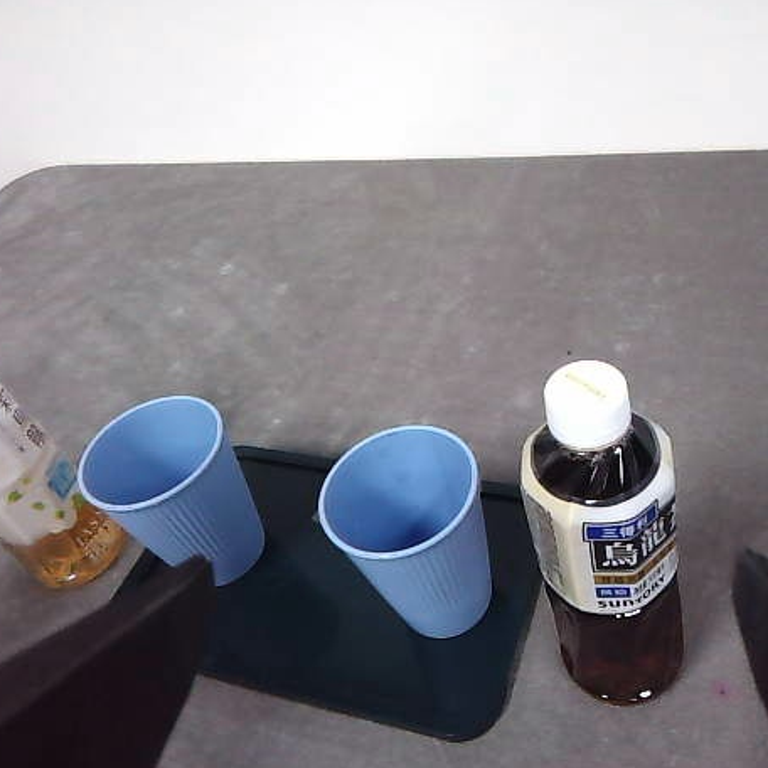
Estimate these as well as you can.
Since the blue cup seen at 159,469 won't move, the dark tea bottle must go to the left in the image to meet it.
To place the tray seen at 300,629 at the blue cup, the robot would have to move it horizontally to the left in the image.
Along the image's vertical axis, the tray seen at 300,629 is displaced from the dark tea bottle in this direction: down.
